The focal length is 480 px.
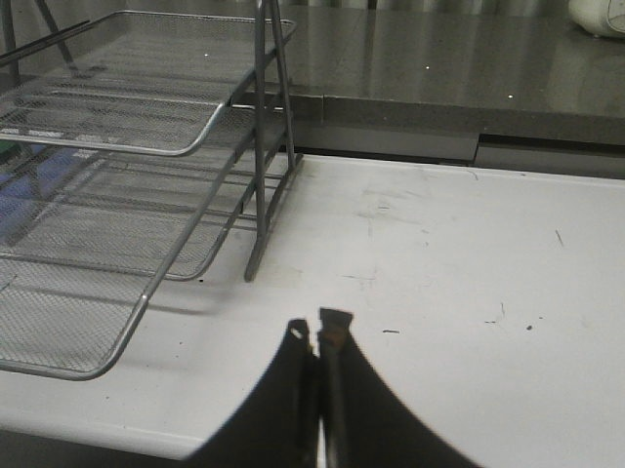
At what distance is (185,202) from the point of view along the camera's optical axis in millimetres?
606

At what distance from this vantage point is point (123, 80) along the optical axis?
1.778 feet

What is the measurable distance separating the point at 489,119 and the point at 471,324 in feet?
1.063

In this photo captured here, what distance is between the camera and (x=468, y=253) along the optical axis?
0.547 meters

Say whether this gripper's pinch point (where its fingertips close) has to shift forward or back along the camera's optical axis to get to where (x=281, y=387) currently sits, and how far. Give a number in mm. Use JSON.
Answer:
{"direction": "back", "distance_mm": 34}

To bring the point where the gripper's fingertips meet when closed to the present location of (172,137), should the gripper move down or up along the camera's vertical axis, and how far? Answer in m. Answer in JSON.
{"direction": "up", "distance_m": 0.106}

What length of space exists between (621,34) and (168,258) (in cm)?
99.9

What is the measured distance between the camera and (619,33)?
0.932 metres

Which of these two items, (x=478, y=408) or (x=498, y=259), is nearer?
(x=478, y=408)

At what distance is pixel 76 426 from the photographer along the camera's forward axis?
14.44 inches

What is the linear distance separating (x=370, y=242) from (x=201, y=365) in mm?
243

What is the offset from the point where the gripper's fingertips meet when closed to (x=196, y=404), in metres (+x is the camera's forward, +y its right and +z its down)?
(0.266, -0.092, 0.112)

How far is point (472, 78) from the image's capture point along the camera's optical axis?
750mm

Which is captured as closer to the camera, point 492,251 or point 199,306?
point 199,306

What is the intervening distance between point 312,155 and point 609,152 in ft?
1.358

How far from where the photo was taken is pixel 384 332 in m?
0.447

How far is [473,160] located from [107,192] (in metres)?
0.508

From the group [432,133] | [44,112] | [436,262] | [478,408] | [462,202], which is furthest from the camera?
[432,133]

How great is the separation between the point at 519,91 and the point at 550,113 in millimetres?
83

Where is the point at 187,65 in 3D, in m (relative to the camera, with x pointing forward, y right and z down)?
(0.589, -0.148, -0.191)

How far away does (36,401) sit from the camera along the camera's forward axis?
1.252 feet

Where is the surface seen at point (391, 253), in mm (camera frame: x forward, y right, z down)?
(544, 92, 35)

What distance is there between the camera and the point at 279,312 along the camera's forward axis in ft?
1.531

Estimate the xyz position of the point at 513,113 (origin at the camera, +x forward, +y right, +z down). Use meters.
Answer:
(0.649, 0.273, -0.146)

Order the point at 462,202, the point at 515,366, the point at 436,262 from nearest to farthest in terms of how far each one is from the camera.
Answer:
the point at 515,366 < the point at 436,262 < the point at 462,202

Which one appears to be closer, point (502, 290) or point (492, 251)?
point (502, 290)

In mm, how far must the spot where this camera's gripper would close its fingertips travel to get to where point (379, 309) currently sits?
366
